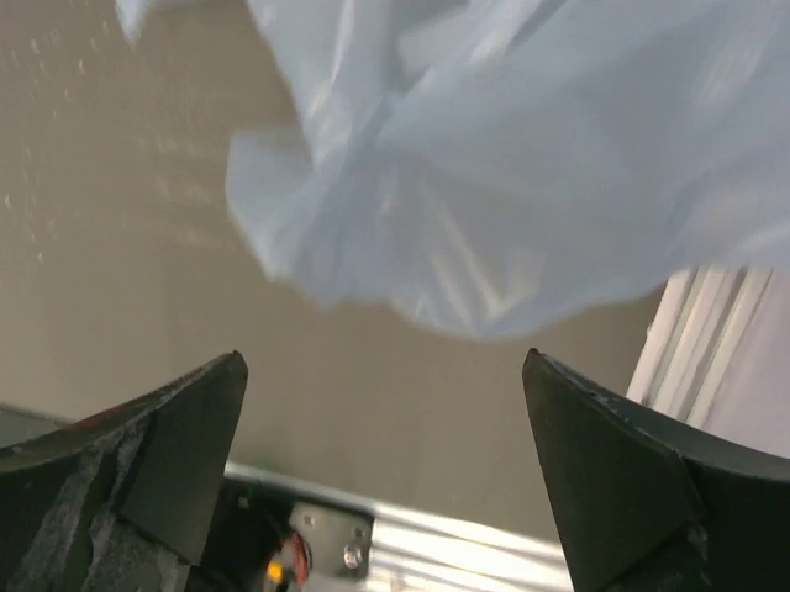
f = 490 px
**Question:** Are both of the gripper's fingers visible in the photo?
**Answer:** Yes, both fingers can be seen.

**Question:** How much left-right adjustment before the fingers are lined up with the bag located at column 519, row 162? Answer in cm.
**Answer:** right: 7.0 cm

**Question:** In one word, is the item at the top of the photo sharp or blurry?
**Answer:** Blurry

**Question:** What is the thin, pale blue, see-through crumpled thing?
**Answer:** A plastic bag or sheet

